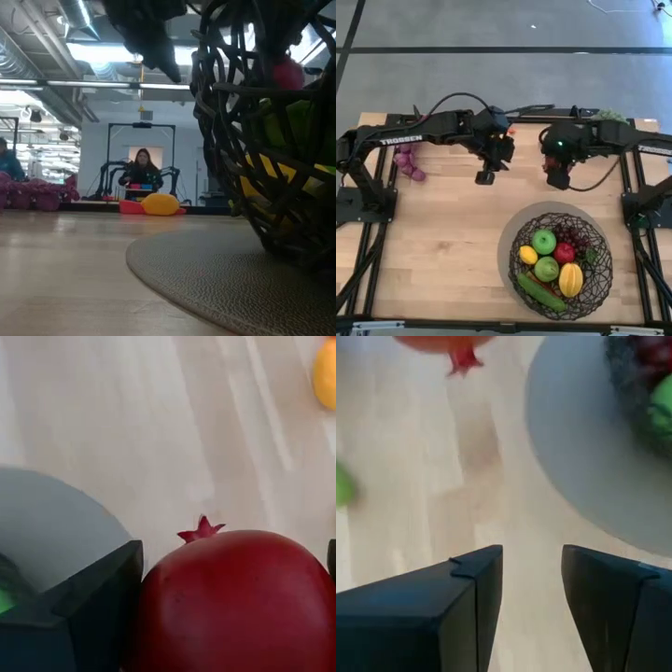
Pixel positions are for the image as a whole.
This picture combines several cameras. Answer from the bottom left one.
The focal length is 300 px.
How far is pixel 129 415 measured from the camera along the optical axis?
13.45 inches

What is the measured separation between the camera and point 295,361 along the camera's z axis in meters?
0.343

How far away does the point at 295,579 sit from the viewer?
0.076m

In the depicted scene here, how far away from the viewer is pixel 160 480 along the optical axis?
0.331 m

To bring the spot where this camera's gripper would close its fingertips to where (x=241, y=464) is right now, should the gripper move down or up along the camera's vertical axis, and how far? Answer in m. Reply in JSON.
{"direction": "up", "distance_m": 0.062}

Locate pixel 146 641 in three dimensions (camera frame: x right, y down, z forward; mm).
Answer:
(-5, 35, 78)

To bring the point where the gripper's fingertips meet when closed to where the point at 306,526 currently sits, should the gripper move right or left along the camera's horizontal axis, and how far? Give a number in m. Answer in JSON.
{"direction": "right", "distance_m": 0.130}

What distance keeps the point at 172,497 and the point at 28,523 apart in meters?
0.151

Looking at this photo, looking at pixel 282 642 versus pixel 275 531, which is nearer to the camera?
pixel 282 642

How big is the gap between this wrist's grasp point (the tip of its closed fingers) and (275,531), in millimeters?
232

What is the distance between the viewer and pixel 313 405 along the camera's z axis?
1.100 feet

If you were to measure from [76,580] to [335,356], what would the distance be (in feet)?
1.137

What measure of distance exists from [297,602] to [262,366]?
338mm

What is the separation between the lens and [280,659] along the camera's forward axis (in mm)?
68

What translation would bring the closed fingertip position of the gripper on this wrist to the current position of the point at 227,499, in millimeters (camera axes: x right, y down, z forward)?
(43, -23, 218)

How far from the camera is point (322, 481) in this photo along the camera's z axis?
1.061 feet

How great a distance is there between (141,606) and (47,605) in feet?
0.093

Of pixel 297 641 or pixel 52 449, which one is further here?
pixel 52 449

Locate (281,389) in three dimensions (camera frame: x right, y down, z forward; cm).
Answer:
(13.3, -13.3, 33.9)

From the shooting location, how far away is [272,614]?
7.1 centimetres

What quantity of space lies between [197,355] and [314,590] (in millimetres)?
335

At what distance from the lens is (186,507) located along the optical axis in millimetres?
326

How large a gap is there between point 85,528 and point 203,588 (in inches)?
10.45

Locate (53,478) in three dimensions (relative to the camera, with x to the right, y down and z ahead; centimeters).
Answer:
(-12.0, -2.7, 33.4)

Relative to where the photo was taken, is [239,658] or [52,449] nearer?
[239,658]
